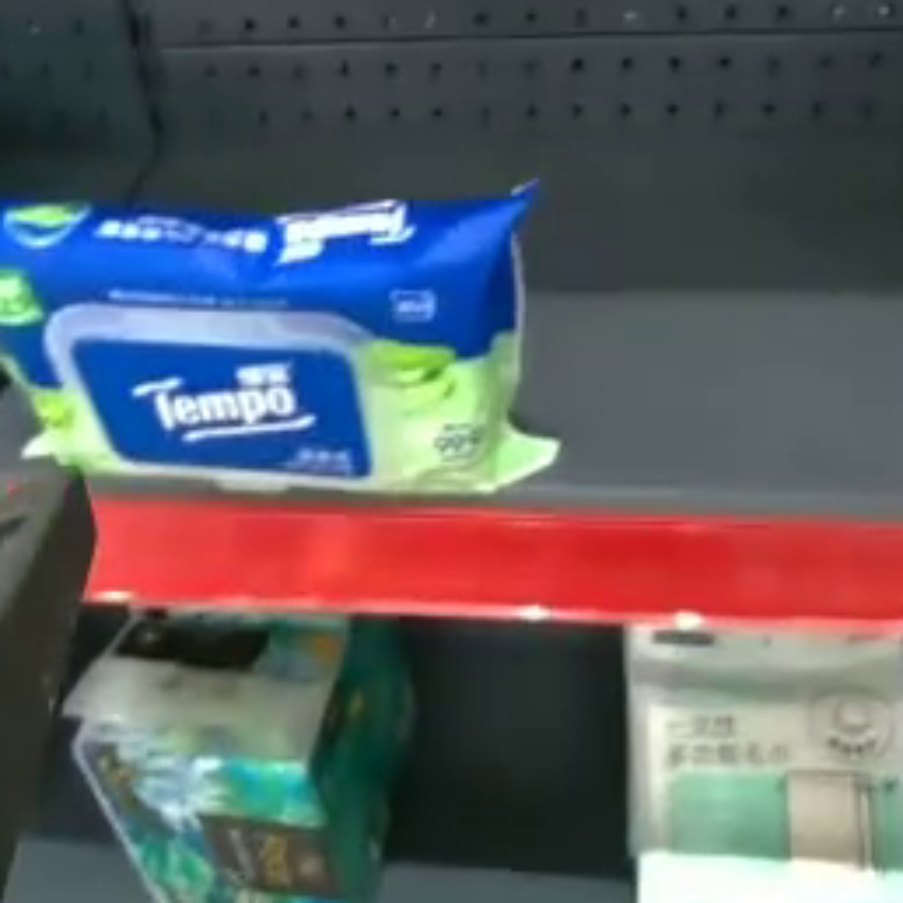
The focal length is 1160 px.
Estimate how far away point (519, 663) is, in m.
0.794
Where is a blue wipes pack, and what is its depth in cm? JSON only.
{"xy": [250, 351], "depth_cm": 34.5}
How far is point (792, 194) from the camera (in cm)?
53.2
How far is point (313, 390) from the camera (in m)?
0.354
